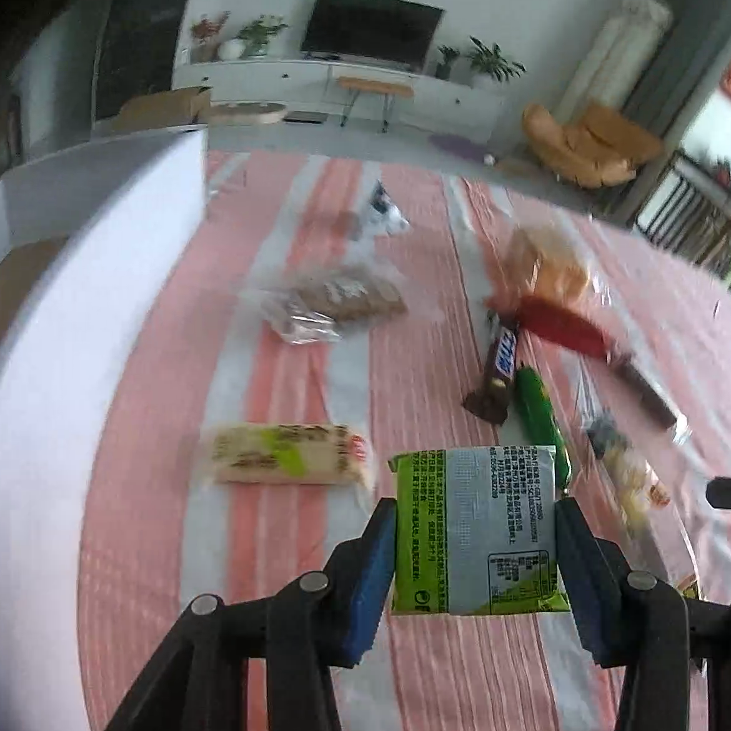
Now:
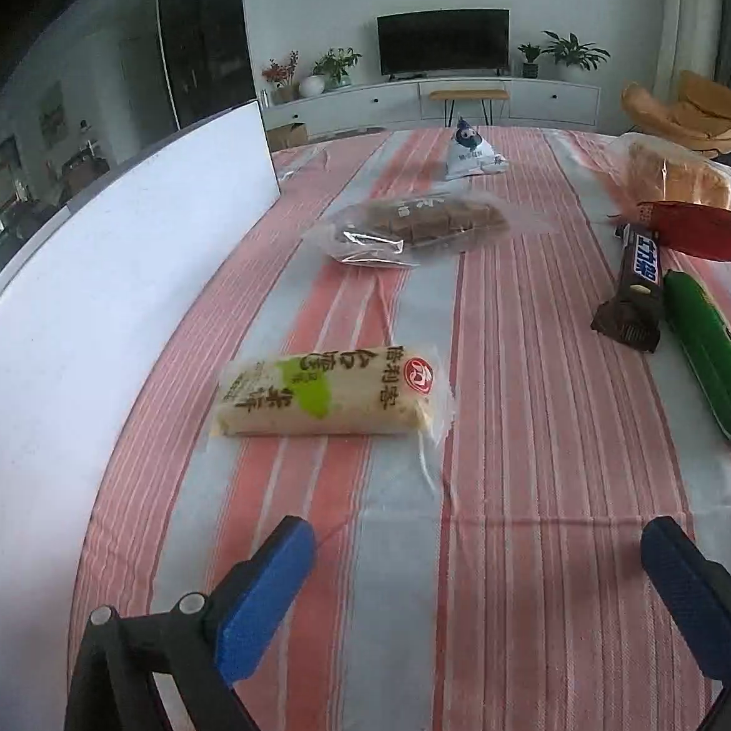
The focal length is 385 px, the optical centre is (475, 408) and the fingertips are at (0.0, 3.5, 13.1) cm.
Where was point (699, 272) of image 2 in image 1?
[547, 358]
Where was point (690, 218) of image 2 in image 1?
[547, 315]
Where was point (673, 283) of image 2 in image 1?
[521, 377]
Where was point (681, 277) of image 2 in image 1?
[529, 373]
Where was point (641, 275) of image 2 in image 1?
[500, 369]
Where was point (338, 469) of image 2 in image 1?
[308, 509]
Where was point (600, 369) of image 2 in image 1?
[465, 437]
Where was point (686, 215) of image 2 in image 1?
[544, 311]
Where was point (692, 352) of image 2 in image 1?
[528, 425]
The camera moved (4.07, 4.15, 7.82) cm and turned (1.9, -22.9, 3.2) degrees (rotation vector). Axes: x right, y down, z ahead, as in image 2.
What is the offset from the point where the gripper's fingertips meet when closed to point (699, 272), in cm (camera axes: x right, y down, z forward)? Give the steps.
In image 1: (547, 358)
Lens distortion: too large to triangulate
Depth ≈ 19.9 cm
Right of the camera ≈ 13.9 cm
Down from the camera ≈ -8.5 cm
Offset = (right, down, depth) - fingertips = (13.9, -8.5, 19.9) - (0.0, 3.5, 13.1) = (13.9, -12.0, 6.8) cm
Between the fingers? no
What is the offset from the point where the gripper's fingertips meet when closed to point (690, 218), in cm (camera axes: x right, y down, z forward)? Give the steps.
In image 1: (547, 315)
Lens distortion: too large to triangulate
Depth ≈ 18.6 cm
Right of the camera ≈ 13.1 cm
Down from the camera ≈ -11.5 cm
Offset = (right, down, depth) - fingertips = (13.1, -11.5, 18.6) - (0.0, 3.5, 13.1) = (13.1, -15.0, 5.5) cm
Between the fingers? no
